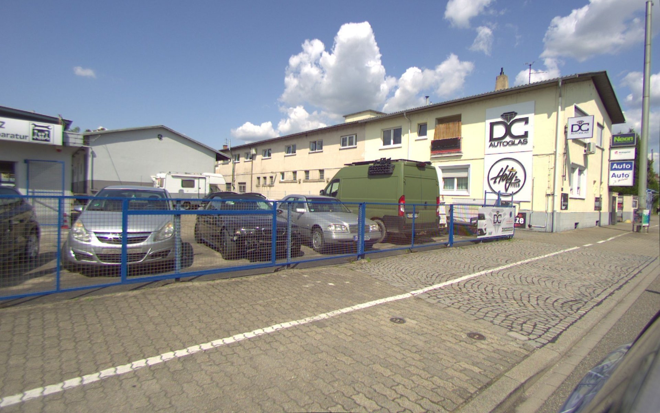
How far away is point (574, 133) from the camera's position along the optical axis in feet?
53.9

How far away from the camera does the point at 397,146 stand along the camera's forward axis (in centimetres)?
2424

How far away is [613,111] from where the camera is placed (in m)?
23.2

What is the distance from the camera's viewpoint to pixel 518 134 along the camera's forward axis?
59.4ft

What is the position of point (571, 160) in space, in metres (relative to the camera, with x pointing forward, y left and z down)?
(17.22, -12.39, -2.05)

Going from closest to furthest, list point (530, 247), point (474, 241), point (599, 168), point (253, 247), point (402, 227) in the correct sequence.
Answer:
point (253, 247)
point (402, 227)
point (530, 247)
point (474, 241)
point (599, 168)

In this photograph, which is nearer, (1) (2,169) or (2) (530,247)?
(2) (530,247)

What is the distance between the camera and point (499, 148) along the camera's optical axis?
1891cm

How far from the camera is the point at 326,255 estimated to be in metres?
7.89

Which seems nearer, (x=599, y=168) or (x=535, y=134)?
(x=535, y=134)

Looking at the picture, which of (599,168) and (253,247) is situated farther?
(599,168)

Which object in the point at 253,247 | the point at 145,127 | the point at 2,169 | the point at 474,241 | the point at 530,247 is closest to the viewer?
the point at 253,247

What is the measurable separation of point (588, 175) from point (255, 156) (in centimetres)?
3116

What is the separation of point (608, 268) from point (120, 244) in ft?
32.6

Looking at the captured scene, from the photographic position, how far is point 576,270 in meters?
7.38

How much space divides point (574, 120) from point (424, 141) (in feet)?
26.9

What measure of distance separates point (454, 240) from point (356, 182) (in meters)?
3.93

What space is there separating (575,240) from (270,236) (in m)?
13.2

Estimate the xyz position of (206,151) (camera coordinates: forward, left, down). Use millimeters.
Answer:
(34315, 11967, -4969)

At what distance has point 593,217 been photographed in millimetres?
20450

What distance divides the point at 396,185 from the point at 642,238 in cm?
1323

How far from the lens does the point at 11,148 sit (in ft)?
35.2

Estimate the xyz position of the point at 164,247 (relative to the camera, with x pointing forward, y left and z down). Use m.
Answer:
(5.74, 2.71, 0.73)
